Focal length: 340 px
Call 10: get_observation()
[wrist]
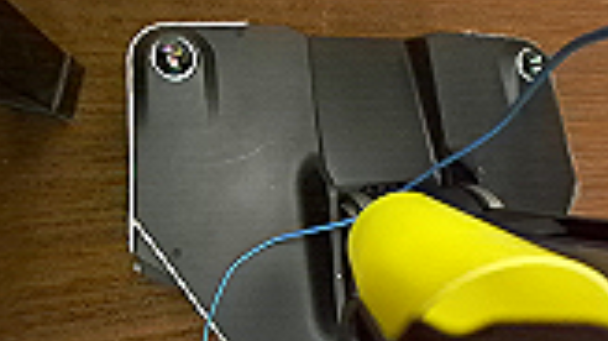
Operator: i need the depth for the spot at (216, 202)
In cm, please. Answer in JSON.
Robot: {"answer_cm": 39.8}
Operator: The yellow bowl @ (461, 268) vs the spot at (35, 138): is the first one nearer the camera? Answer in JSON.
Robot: {"answer": true}
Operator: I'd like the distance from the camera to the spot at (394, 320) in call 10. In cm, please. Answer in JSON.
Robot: {"answer_cm": 12.5}
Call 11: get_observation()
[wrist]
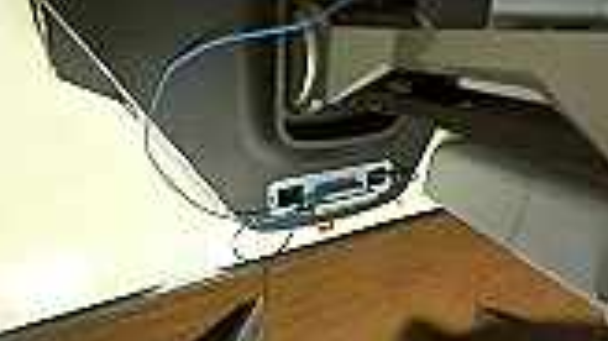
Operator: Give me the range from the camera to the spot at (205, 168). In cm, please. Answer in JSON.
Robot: {"answer_cm": 41.4}
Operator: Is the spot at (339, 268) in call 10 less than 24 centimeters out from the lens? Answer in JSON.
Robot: {"answer": false}
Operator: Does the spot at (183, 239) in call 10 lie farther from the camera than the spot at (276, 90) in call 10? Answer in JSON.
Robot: {"answer": false}
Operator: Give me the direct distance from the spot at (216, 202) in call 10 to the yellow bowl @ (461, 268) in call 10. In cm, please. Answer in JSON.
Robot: {"answer_cm": 32.2}
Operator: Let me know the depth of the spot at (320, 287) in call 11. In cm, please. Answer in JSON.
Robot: {"answer_cm": 110.8}
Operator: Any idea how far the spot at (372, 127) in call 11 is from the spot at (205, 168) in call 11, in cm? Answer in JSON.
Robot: {"answer_cm": 25.3}
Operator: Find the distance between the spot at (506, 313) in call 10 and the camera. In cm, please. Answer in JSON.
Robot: {"answer_cm": 14.3}
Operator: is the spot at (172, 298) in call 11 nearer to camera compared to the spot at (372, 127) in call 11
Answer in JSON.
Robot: {"answer": false}
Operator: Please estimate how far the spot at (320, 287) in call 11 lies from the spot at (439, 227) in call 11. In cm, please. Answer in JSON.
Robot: {"answer_cm": 53.0}
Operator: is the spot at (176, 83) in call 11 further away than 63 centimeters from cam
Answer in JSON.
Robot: {"answer": false}
